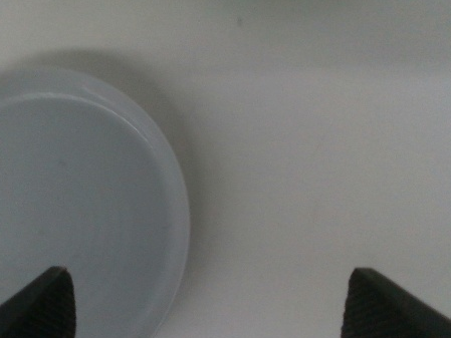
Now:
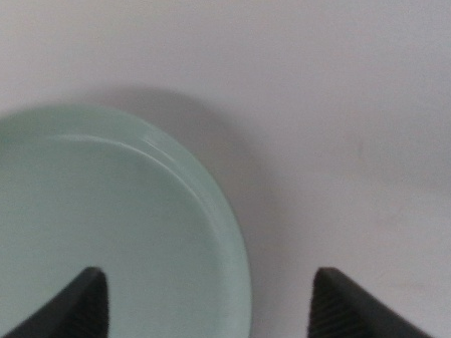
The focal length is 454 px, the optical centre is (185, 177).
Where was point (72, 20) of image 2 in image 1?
out of view
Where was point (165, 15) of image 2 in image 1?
out of view
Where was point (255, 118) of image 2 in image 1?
out of view
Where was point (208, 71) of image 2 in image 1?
out of view
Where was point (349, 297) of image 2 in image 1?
on the gripper
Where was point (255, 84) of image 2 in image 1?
out of view
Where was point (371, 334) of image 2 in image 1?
on the gripper
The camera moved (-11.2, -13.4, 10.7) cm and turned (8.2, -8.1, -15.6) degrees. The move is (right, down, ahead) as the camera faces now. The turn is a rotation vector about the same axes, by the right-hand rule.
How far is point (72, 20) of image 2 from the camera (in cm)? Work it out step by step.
Same point in image 1: out of view, so can't triangulate
Depth: about 27.2 cm
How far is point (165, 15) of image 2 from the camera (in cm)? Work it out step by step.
Same point in image 1: out of view, so can't triangulate
Depth: about 25.7 cm
